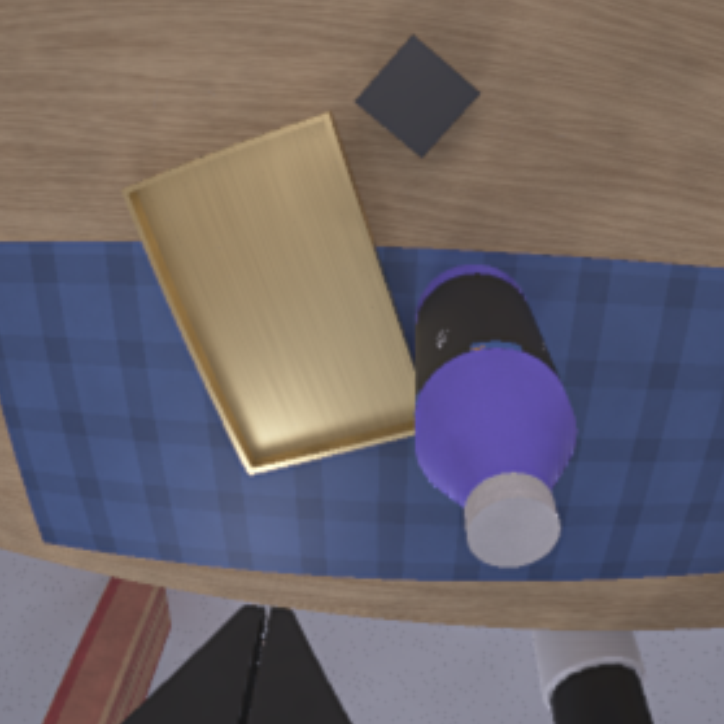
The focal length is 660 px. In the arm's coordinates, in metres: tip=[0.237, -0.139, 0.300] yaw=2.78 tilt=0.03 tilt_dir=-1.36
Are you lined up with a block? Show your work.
Block: pixel (416, 97)
Where the gripper would land: (364, 239)
Offset right in the picture ≈ 0.023 m
Offset up in the picture ≈ 0.075 m
Picture right, in the arm's axes = (cos(yaw), sin(yaw)) = (cos(2.78), sin(2.78)) = (-0.935, 0.354)
Picture up, in the arm's axes = (-sin(yaw), cos(yaw)) = (-0.354, -0.935)
Move = offset right * picture right + offset up * picture up = 0.023 * (-0.935, 0.354) + 0.075 * (-0.354, -0.935) = (-0.048, -0.062) m
Goal = tip + move = (0.237, -0.139) + (-0.048, -0.062) = (0.189, -0.201) m
Length of the move = sqrt((-0.048)^2 + (-0.062)^2) = 0.078 m
Lined up (within 0.02 m)? 0.078 >= 0.02, so no
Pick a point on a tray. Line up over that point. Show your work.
Tray: pixel (281, 294)
Where the gripper would land: (364, 239)
Offset right in the picture ≈ -0.046 m
Offset up in the picture ≈ -0.036 m
Picture right, in the arm's axes = (cos(yaw), sin(yaw)) = (cos(2.78), sin(2.78)) = (-0.935, 0.354)
Picture up, in the arm's axes = (-sin(yaw), cos(yaw)) = (-0.354, -0.935)
Move = offset right * picture right + offset up * picture up = -0.046 * (-0.935, 0.354) + (-0.036) * (-0.354, -0.935) = (0.056, 0.017) m
Goal = tip + move = (0.237, -0.139) + (0.056, 0.017) = (0.293, -0.122) m
Length of the move = sqrt(0.056^2 + 0.017^2) = 0.059 m
Lined up to begin with (within 0.02 m)? 0.059 >= 0.02, so no
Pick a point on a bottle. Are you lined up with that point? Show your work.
Bottle: pixel (491, 413)
Where the gripper would land: (364, 239)
Offset right in the picture ≈ 0.054 m
Offset up in the picture ≈ -0.023 m
Picture right, in the arm's axes = (cos(yaw), sin(yaw)) = (cos(2.78), sin(2.78)) = (-0.935, 0.354)
Picture up, in the arm's axes = (-sin(yaw), cos(yaw)) = (-0.354, -0.935)
Move = offset right * picture right + offset up * picture up = 0.054 * (-0.935, 0.354) + (-0.023) * (-0.354, -0.935) = (-0.042, 0.041) m
Goal = tip + move = (0.237, -0.139) + (-0.042, 0.041) = (0.195, -0.098) m
Length of the move = sqrt((-0.042)^2 + 0.041^2) = 0.059 m
Lined up (within 0.02 m)? 0.059 >= 0.02, so no
